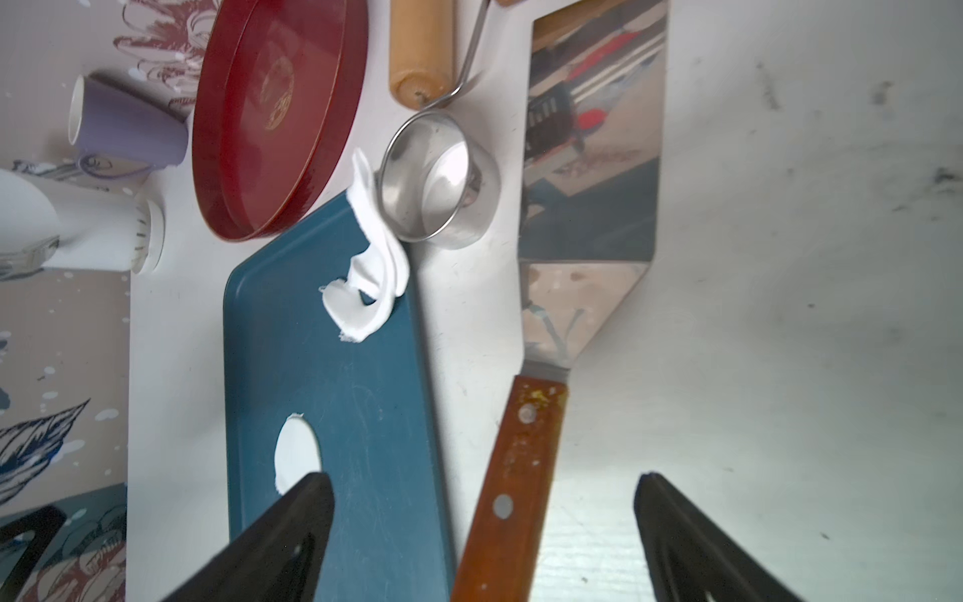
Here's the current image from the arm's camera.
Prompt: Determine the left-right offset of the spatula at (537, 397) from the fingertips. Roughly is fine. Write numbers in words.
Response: Two centimetres right.

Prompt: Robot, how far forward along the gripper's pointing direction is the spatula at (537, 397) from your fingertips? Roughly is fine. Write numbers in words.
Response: Four centimetres.

